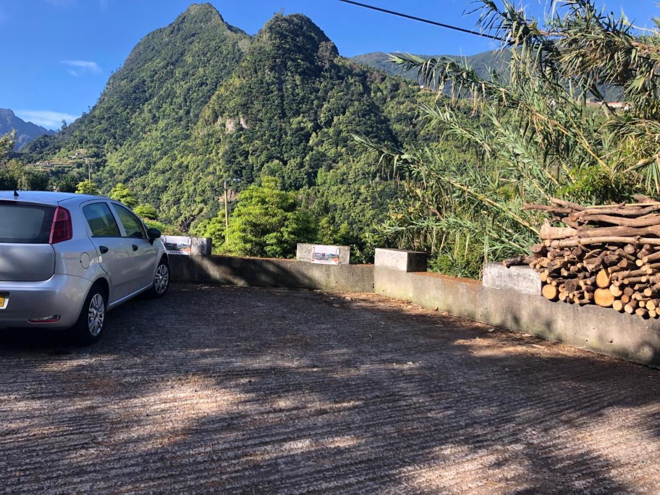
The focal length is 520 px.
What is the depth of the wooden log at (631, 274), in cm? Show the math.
Endpoints: (611, 277), (646, 271)
Real span: about 34.8 cm
Apparent span = sqrt((646 - 611)^2 + (277 - 271)^2) = 36 px
Distance from the camera = focal length * real span / apparent span = 520 * 34.8 / 36 = 502.7 cm
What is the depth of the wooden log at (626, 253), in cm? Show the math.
Endpoints: (614, 253), (636, 253)
Real span: about 22.0 cm
Apparent span = 636 - 614 = 22 px
Distance from the camera = focal length * real span / apparent span = 520 * 22.0 / 22 = 520.0 cm
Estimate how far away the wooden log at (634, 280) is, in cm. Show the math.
Endpoints: (623, 282), (649, 278)
Real span: about 25.8 cm
Apparent span = sqrt((649 - 623)^2 + (282 - 278)^2) = 26 px
Distance from the camera = focal length * real span / apparent span = 520 * 25.8 / 26 = 516.0 cm
